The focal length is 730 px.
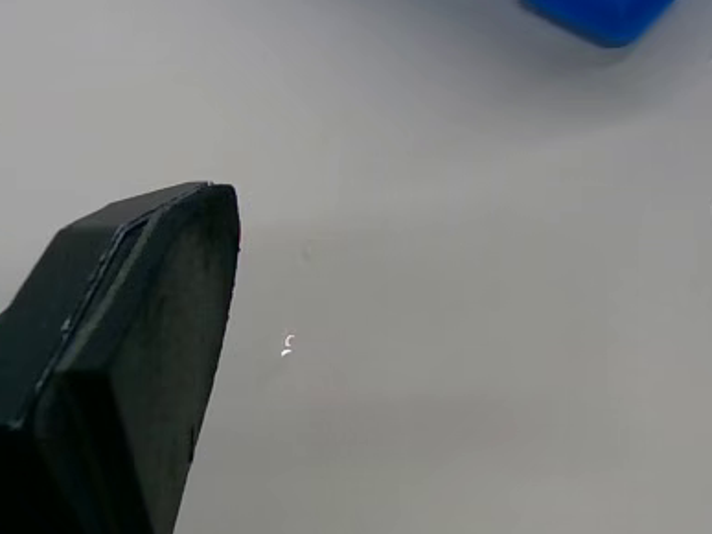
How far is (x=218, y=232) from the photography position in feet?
0.301

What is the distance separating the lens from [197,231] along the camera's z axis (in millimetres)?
83

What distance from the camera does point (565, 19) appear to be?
0.250 meters

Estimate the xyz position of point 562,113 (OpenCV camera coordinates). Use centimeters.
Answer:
(6.8, -5.1, 23.2)

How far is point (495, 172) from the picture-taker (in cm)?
22.4

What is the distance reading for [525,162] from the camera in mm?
224

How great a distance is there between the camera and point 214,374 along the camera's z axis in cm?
9.1

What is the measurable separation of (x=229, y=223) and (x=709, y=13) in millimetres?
221

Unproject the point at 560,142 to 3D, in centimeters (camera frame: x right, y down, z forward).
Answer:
(6.5, -4.0, 22.6)

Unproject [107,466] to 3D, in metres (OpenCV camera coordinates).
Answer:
(-0.021, 0.017, 0.065)

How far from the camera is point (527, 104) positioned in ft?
0.773

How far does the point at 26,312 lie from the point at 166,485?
0.022 m

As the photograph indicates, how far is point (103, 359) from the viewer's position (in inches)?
2.41

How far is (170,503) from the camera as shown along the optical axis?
0.074 meters
